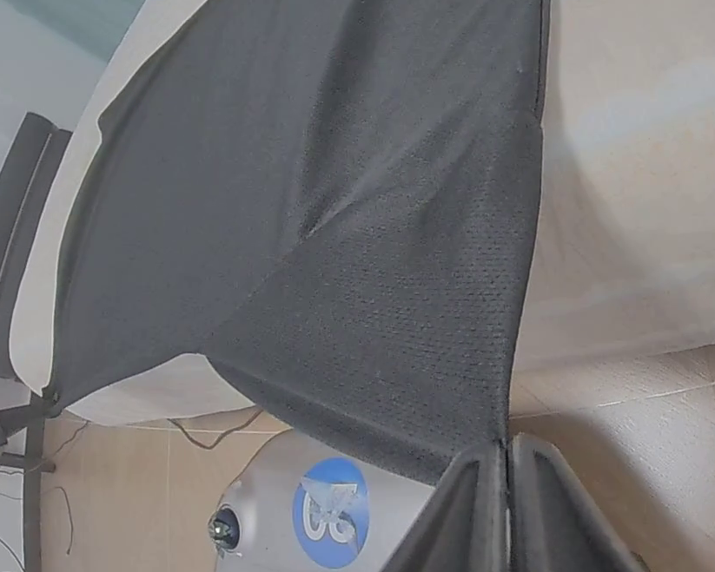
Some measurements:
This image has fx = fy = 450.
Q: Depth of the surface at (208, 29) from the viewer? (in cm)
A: Looks like 42.5 centimeters.
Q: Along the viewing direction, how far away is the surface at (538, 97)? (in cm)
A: Its depth is about 14.0 centimeters.
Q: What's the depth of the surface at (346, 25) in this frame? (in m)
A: Approximately 0.227 meters.
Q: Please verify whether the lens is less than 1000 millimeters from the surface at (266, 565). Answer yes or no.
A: Yes.
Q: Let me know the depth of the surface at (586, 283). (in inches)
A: About 6.3 inches.
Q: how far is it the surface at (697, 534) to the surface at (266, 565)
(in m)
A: roughly 0.430 meters
